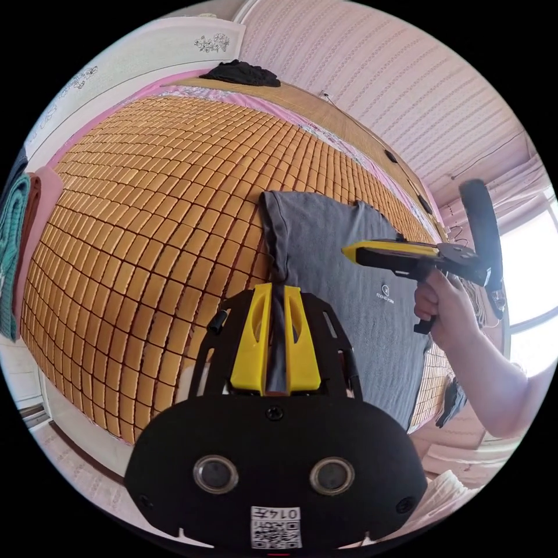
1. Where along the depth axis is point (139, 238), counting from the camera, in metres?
0.18 metres
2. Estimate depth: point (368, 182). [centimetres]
50 centimetres
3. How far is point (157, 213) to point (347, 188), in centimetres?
49 centimetres
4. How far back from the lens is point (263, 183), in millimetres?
294 millimetres
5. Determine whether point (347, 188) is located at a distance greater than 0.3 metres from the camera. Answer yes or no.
yes
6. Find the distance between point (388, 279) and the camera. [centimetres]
38 centimetres
